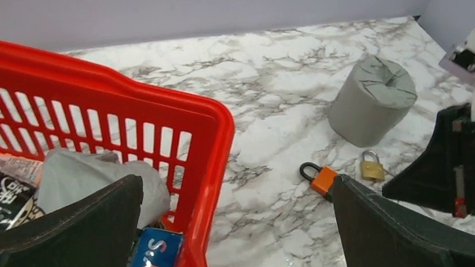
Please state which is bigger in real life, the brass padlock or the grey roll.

The grey roll.

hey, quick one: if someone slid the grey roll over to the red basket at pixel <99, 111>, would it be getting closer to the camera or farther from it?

Closer.

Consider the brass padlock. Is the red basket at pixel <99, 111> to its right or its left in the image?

Left.

